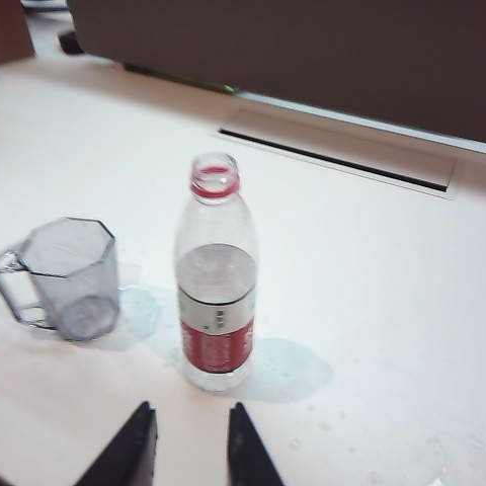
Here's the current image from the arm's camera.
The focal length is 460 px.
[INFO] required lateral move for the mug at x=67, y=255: left
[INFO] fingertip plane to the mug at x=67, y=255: 0.302 m
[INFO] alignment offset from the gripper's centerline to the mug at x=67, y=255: left 0.159 m, down 0.160 m
